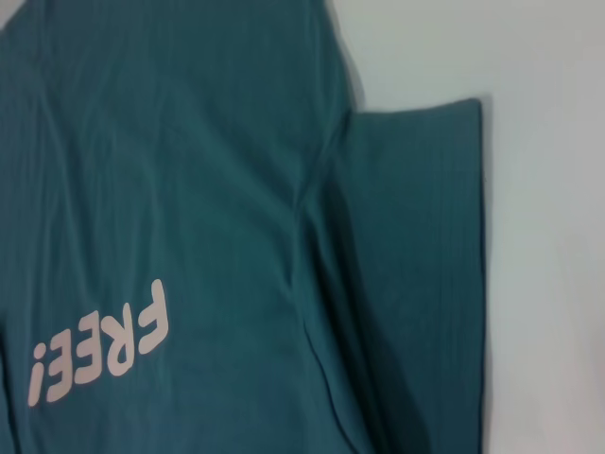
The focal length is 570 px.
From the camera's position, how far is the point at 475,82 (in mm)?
294

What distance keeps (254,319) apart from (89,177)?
259mm

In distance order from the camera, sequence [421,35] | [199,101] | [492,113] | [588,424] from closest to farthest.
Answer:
[588,424] < [492,113] < [421,35] < [199,101]

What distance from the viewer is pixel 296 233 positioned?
329 millimetres

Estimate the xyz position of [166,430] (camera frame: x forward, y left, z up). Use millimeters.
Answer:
(363, 89, -126)

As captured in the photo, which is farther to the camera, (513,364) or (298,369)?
(298,369)

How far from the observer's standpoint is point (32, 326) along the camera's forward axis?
506 mm

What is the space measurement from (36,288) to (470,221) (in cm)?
40.8

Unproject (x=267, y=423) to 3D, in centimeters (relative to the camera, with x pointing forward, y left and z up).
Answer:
(31.4, 2.2, -10.6)

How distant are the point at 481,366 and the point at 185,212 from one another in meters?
0.237

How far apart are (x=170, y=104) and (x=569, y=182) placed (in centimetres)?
31.8

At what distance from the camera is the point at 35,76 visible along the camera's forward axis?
2.117 ft

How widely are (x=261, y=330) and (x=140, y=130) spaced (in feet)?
0.759

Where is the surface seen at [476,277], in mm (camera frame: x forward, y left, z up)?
(267, -78, -22)

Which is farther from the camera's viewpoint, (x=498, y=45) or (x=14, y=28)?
(x=14, y=28)

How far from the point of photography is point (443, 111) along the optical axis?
0.984 feet

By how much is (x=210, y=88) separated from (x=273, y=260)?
16.6 cm

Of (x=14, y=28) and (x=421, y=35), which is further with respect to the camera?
(x=14, y=28)

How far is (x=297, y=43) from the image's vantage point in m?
0.385

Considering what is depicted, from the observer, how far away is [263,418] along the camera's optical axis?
1.038 feet

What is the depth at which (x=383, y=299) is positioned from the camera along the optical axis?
29.3 centimetres

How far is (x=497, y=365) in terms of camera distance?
0.825 ft

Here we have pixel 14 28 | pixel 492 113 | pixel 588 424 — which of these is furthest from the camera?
pixel 14 28
